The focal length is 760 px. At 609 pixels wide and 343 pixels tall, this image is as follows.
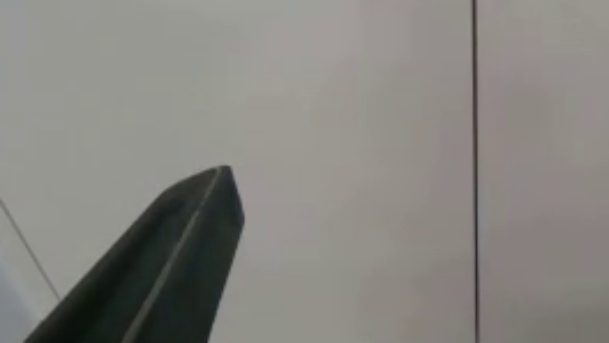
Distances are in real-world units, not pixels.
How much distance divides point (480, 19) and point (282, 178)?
0.200 m

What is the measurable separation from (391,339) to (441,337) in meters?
0.048

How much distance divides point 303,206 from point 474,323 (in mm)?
192

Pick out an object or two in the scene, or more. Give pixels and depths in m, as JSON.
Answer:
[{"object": "cabinet doors", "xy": [287, 72], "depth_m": 0.516}]

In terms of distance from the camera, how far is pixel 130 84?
553mm

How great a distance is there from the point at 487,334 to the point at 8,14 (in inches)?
17.47

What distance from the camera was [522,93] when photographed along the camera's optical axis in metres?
0.483

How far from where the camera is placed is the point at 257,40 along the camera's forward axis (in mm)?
505

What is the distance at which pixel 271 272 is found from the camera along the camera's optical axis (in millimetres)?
655

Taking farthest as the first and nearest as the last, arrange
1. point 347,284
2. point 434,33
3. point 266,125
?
point 347,284 → point 266,125 → point 434,33

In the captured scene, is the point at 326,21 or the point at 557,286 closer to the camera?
the point at 326,21

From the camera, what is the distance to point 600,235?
0.549 meters

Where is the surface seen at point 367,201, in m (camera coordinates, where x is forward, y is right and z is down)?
(0.577, 0.049, 0.023)

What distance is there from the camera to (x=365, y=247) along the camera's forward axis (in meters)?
0.610

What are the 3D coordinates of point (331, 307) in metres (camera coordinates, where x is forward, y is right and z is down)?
(0.671, 0.024, 0.121)

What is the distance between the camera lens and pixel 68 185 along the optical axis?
2.076 feet

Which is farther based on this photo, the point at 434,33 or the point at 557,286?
the point at 557,286

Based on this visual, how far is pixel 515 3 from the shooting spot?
444 millimetres
